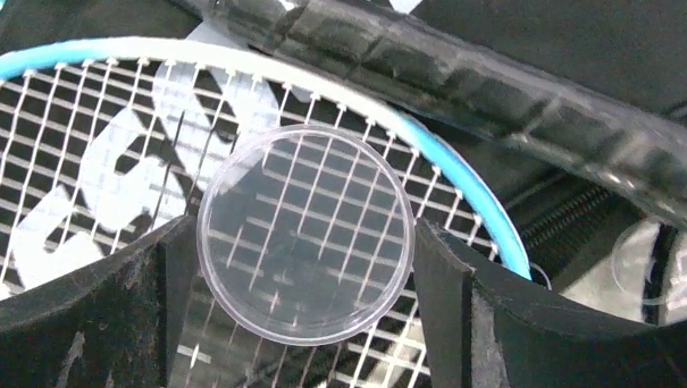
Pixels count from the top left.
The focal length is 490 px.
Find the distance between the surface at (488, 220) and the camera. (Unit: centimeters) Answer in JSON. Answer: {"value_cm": 16.5}
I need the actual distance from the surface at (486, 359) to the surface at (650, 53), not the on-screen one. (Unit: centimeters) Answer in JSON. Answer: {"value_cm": 12.8}
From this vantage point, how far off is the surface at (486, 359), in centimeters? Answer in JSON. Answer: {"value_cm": 8.4}
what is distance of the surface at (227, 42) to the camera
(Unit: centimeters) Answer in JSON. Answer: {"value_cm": 16.6}
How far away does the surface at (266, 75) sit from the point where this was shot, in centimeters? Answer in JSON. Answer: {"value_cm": 15.7}
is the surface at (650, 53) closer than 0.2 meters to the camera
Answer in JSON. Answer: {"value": true}
